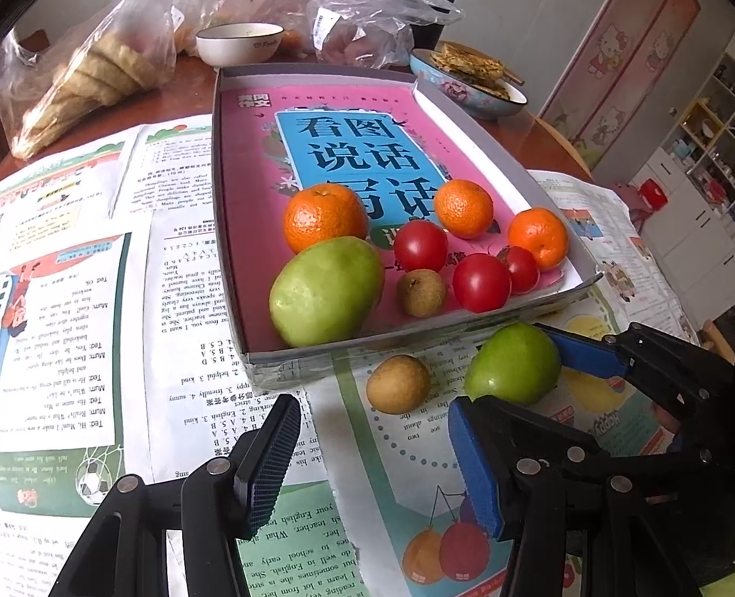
<question>Does pixel (379, 337) appear deeper in the image than pixel (201, 130)? True or false?</question>
<answer>False.</answer>
<question>In this picture, how far from the camera is pixel (230, 496) (centimetres)? Leave out the unit.</question>
<answer>6.4</answer>
<question>Depth check: which is nearer the camera, pixel (139, 158) or pixel (248, 577)?</question>
<answer>pixel (248, 577)</answer>
<question>How far is pixel (598, 115) from where the picture was taken (centimetres)? Leave out the unit.</question>
<answer>139.4</answer>
<question>Checking: how far is pixel (318, 529) from my camera right now (centimetres)? Leave out the unit.</question>
<answer>10.5</answer>
<question>How far from pixel (598, 115) is pixel (318, 529) (centimetres)? Leave out the unit.</question>
<answer>227.4</answer>
